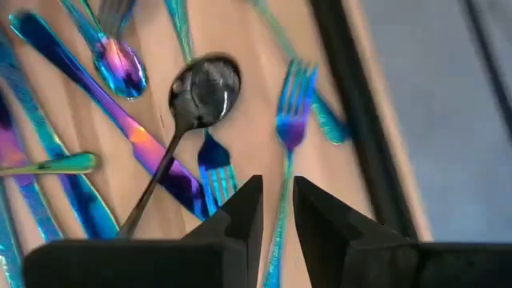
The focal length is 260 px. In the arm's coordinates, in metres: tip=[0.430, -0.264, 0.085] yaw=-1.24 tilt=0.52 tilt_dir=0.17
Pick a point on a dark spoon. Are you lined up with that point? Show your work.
Dark spoon: at (204, 86)
Where the gripper would land: (257, 184)
Offset right in the picture ≈ -0.042 m
Offset up in the picture ≈ 0.074 m
Picture right, in the arm's axes = (cos(yaw), sin(yaw)) = (cos(-1.24), sin(-1.24)) = (0.325, -0.946)
Picture up, in the arm's axes = (-sin(yaw), cos(yaw)) = (0.946, 0.325)
Move = offset right × picture right + offset up × picture up = -0.042 × (0.325, -0.946) + 0.074 × (0.946, 0.325) = (0.056, 0.064) m
Target = tip + move = (0.430, -0.264) + (0.056, 0.064) = (0.486, -0.200) m
Length of the move = √(0.056² + 0.064²) = 0.085 m
Lined up (within 0.02 m)? 0.085 ≥ 0.02, so no
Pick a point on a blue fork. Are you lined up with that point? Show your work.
Blue fork: at (290, 108)
Where the gripper would land: (257, 184)
Offset right in the picture ≈ 0.025 m
Offset up in the picture ≈ 0.060 m
Picture right, in the arm's axes = (cos(yaw), sin(yaw)) = (cos(-1.24), sin(-1.24)) = (0.325, -0.946)
Picture up, in the arm's axes = (-sin(yaw), cos(yaw)) = (0.946, 0.325)
Move = offset right × picture right + offset up × picture up = 0.025 × (0.325, -0.946) + 0.060 × (0.946, 0.325) = (0.065, -0.004) m
Target = tip + move = (0.430, -0.264) + (0.065, -0.004) = (0.495, -0.268) m
Length of the move = √(0.065² + (-0.004)²) = 0.065 m
Lined up (within 0.02 m)? 0.065 ≥ 0.02, so no
